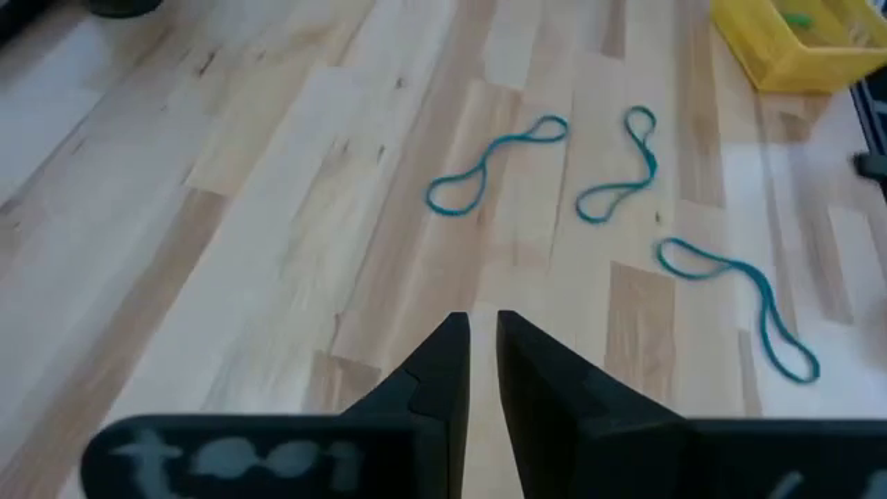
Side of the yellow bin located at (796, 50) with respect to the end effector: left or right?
Right

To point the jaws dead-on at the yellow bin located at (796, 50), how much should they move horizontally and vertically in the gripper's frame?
28.7 centimetres to the right / 9.0 centimetres up

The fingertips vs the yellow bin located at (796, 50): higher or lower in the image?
Lower

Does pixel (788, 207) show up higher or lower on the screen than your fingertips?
Higher

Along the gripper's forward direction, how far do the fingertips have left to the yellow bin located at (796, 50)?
32.0 centimetres

